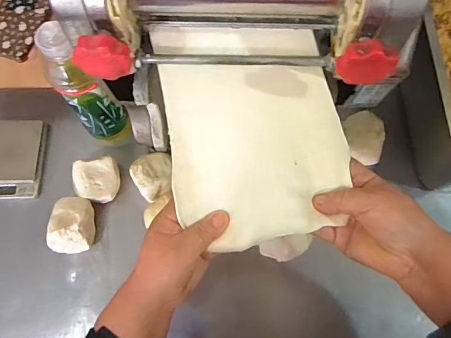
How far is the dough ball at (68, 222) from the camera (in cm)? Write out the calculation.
Endpoints: (71, 196), (71, 254)
Actual span ≈ 8.2 cm
Span in the image = 254 − 196 = 58 px
Focal length ≈ 400 px
Distance = focal length × actual span / span in the image = 400 × 8.2 / 58 = 56.6 cm
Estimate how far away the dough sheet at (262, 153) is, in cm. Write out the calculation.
Endpoints: (244, 28), (244, 250)
Actual span ≈ 21.1 cm
Span in the image = 250 − 28 = 222 px
Distance = focal length × actual span / span in the image = 400 × 21.1 / 222 = 38.0 cm
